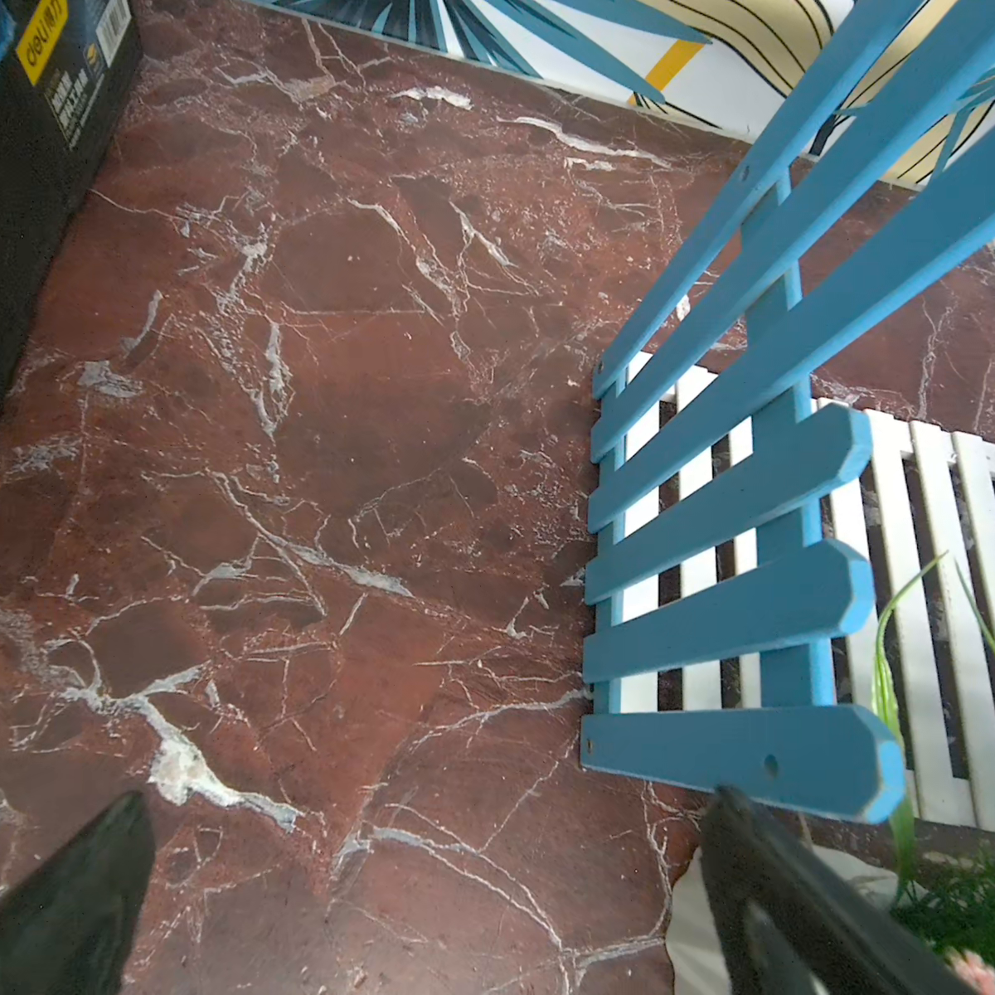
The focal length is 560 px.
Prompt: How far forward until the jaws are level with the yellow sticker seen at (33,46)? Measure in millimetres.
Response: Estimated 247 mm.

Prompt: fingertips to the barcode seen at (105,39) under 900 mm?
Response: yes

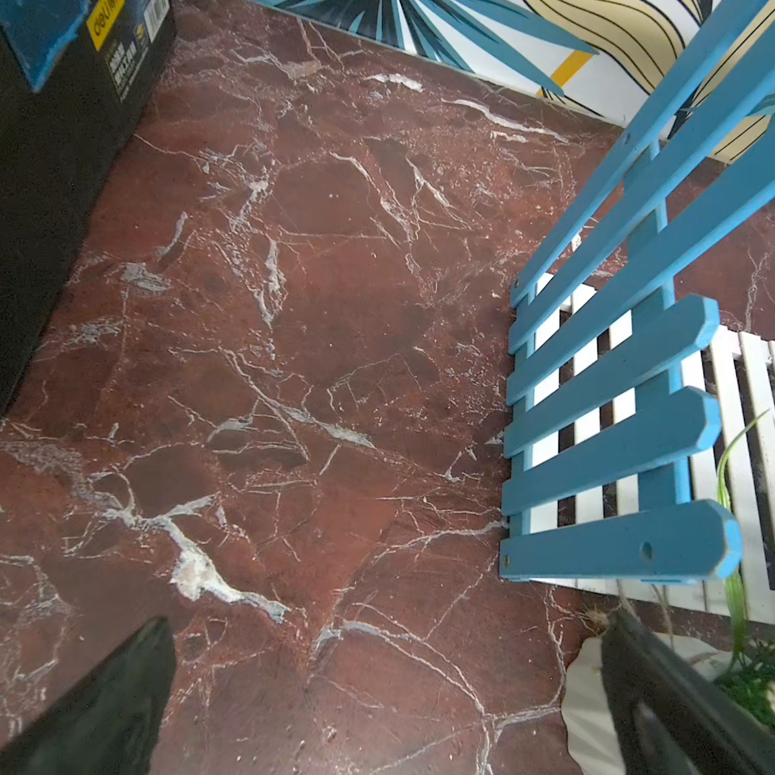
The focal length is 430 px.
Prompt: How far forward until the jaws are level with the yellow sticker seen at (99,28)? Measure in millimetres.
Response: Estimated 260 mm.

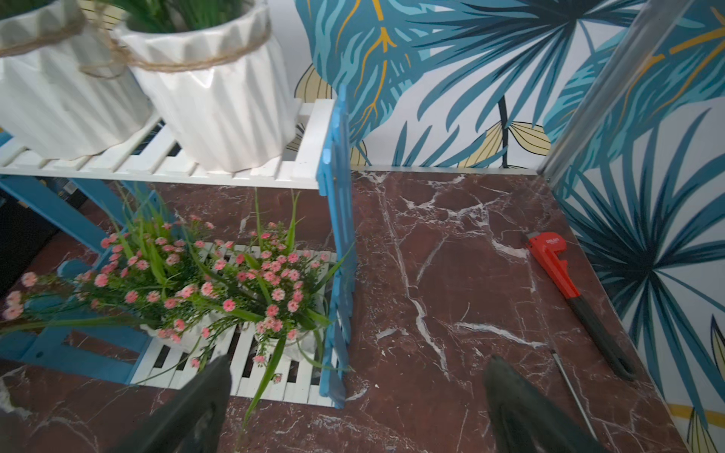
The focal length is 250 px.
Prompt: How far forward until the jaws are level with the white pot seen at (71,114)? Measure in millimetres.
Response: Estimated 129 mm.

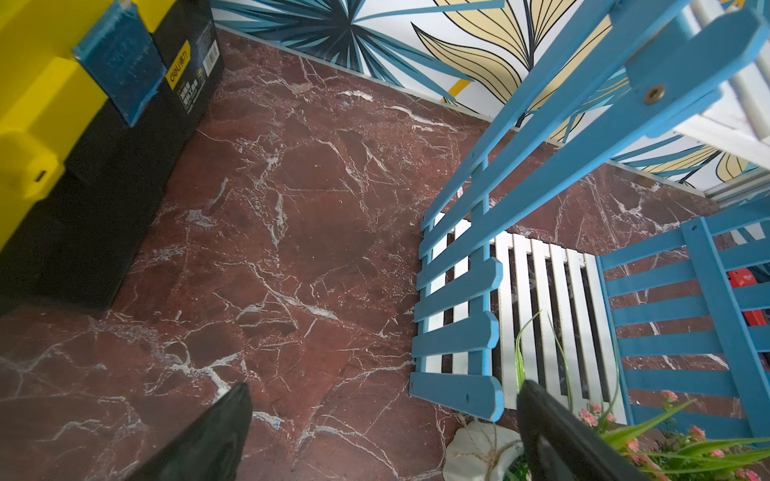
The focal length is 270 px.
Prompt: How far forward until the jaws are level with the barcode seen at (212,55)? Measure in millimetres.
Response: Estimated 336 mm.

